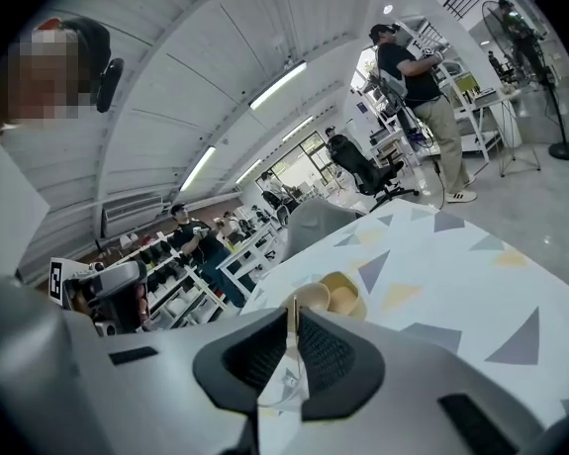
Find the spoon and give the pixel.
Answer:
(294, 308)

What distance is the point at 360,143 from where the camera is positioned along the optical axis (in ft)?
15.19

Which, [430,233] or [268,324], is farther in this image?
[430,233]

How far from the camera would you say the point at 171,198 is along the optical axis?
3.29 meters

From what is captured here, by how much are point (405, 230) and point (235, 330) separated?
373mm

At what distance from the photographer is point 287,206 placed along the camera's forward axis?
290.3 cm

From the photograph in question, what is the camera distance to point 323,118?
431.9 centimetres

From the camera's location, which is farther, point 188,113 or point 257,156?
point 257,156

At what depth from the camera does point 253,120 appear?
10.078 feet

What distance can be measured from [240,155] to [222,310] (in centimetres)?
422.6

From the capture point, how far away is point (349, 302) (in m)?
0.23

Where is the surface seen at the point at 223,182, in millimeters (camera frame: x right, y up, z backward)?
(-1983, 1457, -4579)

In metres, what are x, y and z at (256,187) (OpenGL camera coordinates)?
(-0.890, 1.284, -4.681)

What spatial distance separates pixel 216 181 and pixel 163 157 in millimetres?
2293

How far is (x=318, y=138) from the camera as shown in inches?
169.22

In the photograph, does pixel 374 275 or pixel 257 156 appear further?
pixel 257 156

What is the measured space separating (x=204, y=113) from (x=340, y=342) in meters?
3.10

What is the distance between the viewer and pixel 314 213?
2.936ft
